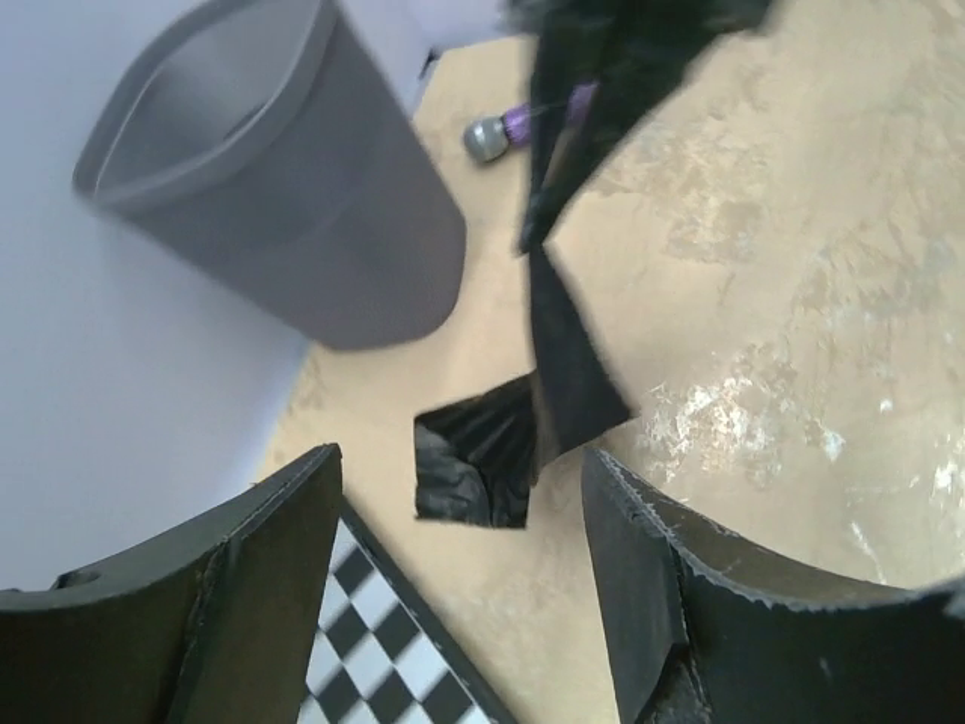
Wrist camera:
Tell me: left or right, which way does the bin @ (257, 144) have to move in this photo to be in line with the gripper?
Right
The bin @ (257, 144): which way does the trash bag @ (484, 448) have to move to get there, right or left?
Left
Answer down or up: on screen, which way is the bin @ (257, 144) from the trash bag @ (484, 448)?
Up
